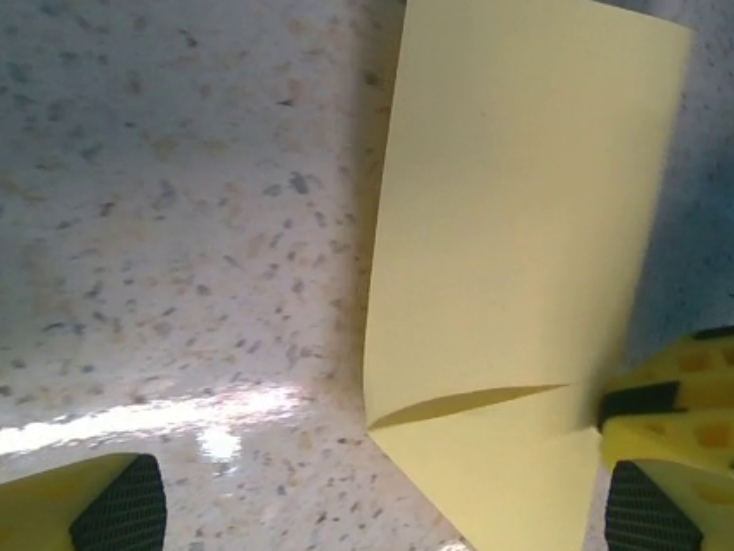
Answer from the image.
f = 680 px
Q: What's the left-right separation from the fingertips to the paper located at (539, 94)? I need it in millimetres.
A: right by 36mm
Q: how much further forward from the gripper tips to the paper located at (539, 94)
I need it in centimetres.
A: ~9.4cm
